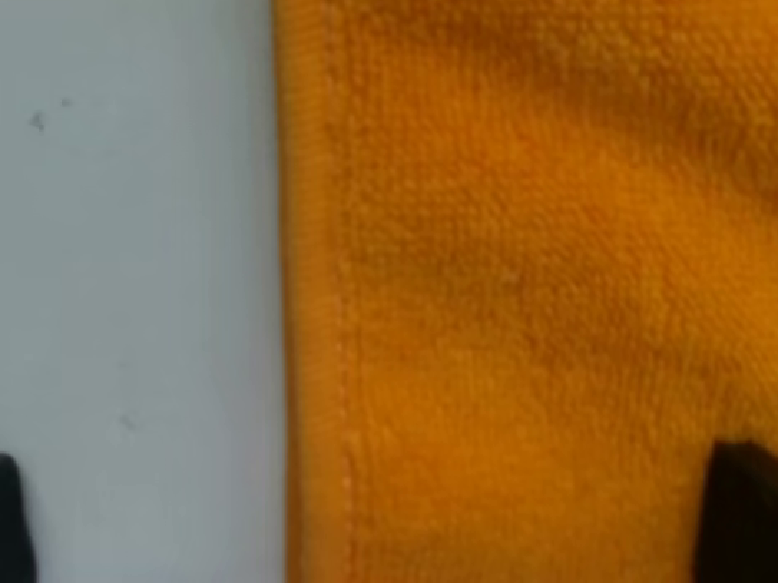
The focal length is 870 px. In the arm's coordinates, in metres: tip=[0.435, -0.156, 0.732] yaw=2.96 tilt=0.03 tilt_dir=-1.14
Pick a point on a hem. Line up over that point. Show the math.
Hem: pixel (310, 327)
Going straight down, the gripper lands at: (358, 457)
Error right in the image ≈ -0.007 m
Error up in the image ≈ 0.022 m
Image right, in the arm's axes = (cos(yaw), sin(yaw)) = (cos(2.96), sin(2.96)) = (-0.984, 0.181)
Image up, in the arm's axes = (-sin(yaw), cos(yaw)) = (-0.181, -0.984)
Move = error right × image right + error up × image up = -0.007 × (-0.984, 0.181) + 0.022 × (-0.181, -0.984) = (0.003, -0.023) m
Goal = tip + move = (0.435, -0.156) + (0.003, -0.023) = (0.438, -0.179) m
Length of the move = √(0.003² + (-0.023)²) = 0.023 m
Already lined up (within 0.02 m)? 0.023 ≥ 0.02, so no
